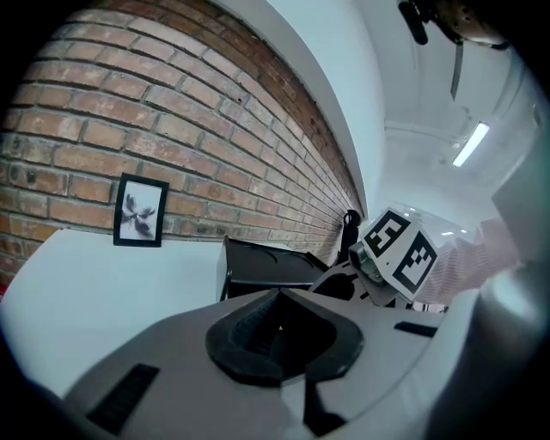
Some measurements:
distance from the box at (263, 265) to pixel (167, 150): 33.6 centimeters
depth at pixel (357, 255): 15.1 centimeters
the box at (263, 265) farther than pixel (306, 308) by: 15.4 centimeters
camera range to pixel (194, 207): 32.1 centimeters
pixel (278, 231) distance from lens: 61.6 centimeters
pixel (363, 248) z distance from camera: 14.6 centimeters
